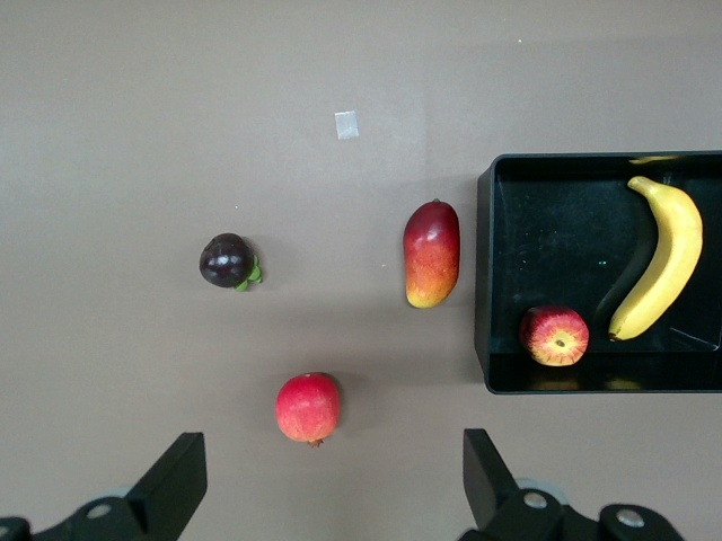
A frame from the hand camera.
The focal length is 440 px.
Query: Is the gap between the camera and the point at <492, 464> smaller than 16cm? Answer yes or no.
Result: Yes.
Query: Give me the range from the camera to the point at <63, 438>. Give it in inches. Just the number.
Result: 22.9
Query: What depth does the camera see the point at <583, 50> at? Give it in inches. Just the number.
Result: 19.2
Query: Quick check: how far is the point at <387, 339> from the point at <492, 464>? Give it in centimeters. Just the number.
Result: 42.3
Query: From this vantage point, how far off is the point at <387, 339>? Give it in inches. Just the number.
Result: 21.5
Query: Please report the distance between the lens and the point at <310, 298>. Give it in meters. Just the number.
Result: 0.540
